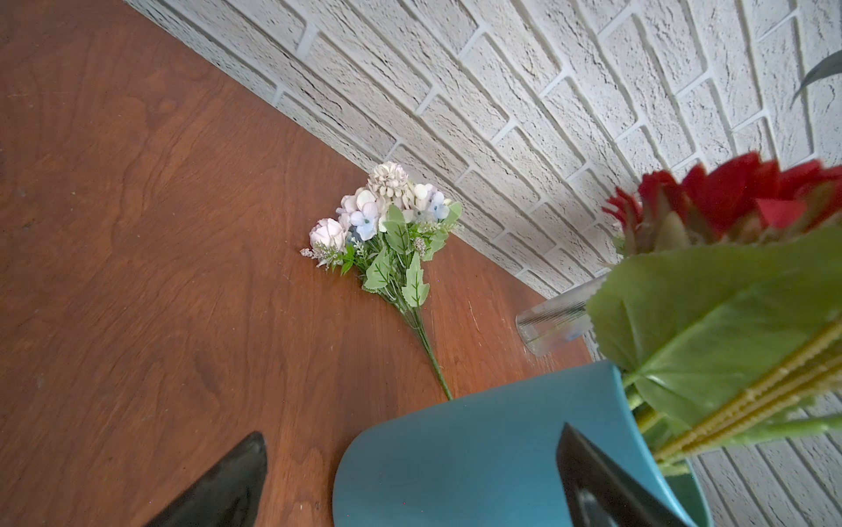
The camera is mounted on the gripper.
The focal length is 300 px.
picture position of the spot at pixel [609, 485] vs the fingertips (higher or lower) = lower
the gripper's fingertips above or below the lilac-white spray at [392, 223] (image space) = below
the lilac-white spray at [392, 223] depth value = 34.1 centimetres
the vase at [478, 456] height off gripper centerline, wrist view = 5.9 centimetres down
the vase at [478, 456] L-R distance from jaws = 3.3 centimetres to the right
